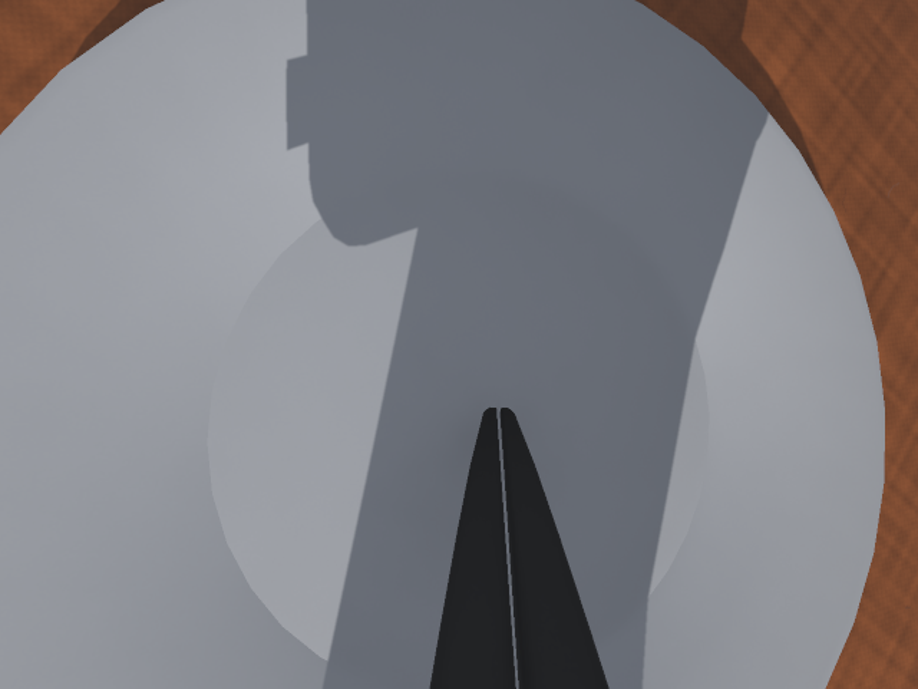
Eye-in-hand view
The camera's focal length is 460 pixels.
Q1. What is the distance that the fingertips are from the spot at (448, 361)? (in centimetres)
A1. 1.9 centimeters

Q2. If the gripper moves 2 centimeters in the direction it points, is it still short of the spot at (623, 181), or not?
A2. yes

Q3. how much do we shift the wrist sideways to center the fingers on the plate near (356, 326)
(in centimetres)
A3. 3.8 centimeters to the left

Q4. Is the spot at (631, 231) less than 3 centimeters from where the fingers end?
A4. no

Q5. Tell me the along-axis distance from the gripper's tips to the plate near (356, 326). (in centimetres)
A5. 1.0 centimeters

